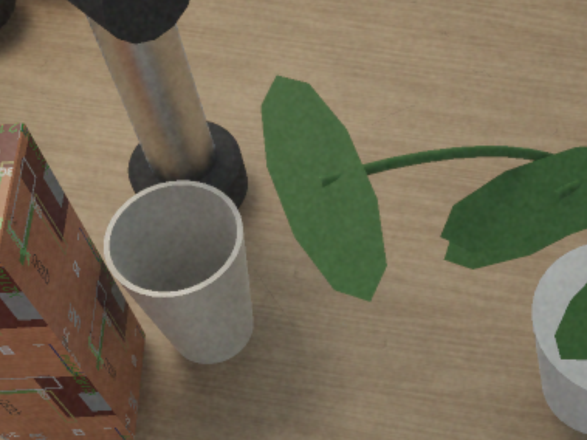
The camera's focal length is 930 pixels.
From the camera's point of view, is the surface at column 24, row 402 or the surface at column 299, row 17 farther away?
The surface at column 299, row 17.
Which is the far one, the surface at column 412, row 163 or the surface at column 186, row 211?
The surface at column 186, row 211.
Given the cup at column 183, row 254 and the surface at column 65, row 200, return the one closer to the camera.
The surface at column 65, row 200.
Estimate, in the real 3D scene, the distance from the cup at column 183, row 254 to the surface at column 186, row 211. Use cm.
~3.8 centimetres.
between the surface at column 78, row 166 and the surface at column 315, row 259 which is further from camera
The surface at column 78, row 166.
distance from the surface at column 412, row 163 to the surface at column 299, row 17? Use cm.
~45.9 centimetres.
